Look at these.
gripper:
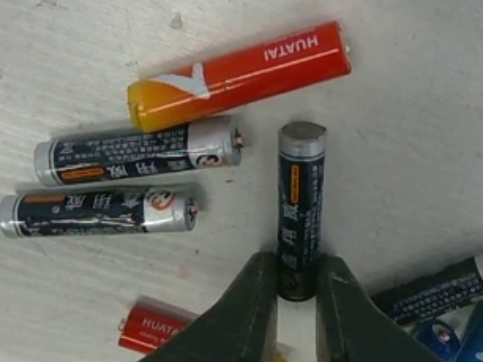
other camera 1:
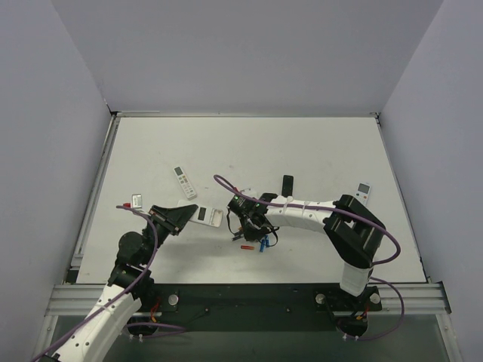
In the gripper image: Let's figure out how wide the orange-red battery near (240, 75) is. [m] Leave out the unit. 0.010
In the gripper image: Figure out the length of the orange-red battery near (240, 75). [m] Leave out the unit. 0.043
